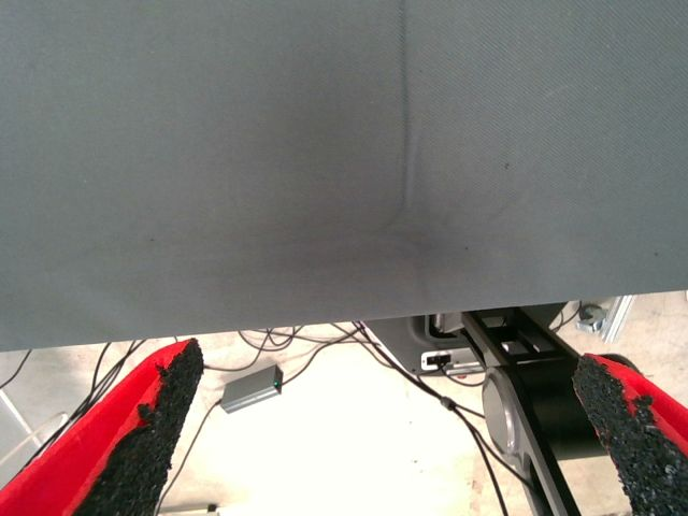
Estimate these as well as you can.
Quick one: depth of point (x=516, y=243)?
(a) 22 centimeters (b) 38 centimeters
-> a
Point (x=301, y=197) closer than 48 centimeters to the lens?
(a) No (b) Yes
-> b
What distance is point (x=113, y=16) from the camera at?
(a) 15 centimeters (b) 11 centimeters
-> a
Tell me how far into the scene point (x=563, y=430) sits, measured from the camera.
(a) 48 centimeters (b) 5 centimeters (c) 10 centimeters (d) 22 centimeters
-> a
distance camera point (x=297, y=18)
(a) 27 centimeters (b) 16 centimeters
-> b
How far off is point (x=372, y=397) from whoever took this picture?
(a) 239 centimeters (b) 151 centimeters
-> b
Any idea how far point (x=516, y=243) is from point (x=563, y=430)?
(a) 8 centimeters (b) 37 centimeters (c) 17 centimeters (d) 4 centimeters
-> b
